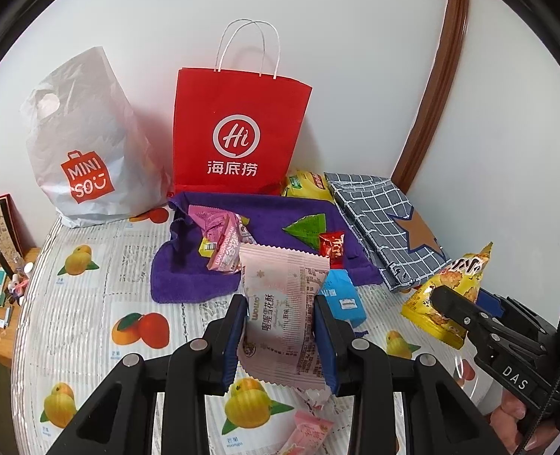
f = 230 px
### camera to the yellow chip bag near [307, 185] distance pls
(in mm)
533 millimeters

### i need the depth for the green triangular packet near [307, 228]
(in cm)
41.4 centimeters

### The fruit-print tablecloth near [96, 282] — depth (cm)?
25.6 centimeters

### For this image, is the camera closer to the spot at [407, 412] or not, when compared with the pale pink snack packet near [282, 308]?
yes

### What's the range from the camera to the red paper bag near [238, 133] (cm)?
37.8 centimeters

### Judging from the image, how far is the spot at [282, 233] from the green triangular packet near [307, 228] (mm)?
52 millimeters

